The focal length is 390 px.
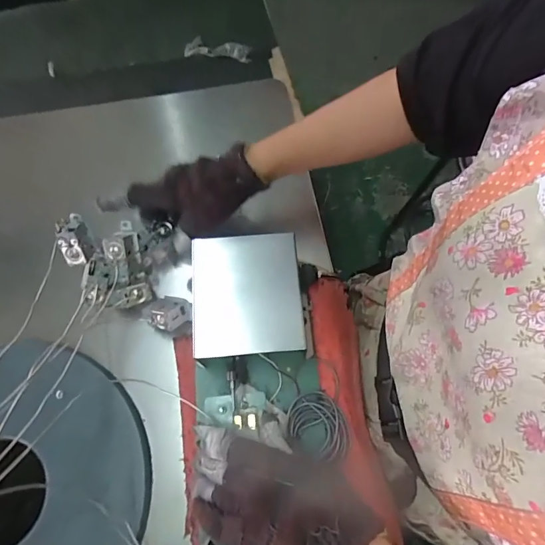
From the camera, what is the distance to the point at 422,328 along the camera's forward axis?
11.52 inches

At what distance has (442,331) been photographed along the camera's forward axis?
0.891ft

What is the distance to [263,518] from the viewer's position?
29.0 centimetres

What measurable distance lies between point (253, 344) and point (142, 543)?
0.24m

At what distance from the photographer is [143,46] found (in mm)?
981

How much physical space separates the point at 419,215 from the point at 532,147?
51.84 inches

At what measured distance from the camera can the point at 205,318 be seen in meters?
0.39

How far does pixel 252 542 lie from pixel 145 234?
32.5 centimetres

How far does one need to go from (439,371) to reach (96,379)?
1.199 ft

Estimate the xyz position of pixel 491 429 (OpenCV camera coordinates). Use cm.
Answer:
(12.3, 8.8, 22.1)

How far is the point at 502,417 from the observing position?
0.22m

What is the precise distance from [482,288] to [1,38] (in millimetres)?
1161

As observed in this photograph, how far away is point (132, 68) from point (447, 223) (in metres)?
0.88

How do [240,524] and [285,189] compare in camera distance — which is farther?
[285,189]

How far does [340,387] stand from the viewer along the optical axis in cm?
44.6

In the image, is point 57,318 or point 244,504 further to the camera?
point 57,318

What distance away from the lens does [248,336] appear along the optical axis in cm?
37.2

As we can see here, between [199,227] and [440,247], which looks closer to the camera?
[440,247]

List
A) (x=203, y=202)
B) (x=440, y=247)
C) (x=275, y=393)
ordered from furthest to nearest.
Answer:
(x=275, y=393)
(x=203, y=202)
(x=440, y=247)

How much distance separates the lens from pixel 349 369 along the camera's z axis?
0.45 metres

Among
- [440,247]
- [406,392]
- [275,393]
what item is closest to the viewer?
[440,247]

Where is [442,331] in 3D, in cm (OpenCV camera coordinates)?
(11.7, 4.1, 27.0)

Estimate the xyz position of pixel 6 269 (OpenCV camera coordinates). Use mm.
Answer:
(-347, -4, 514)
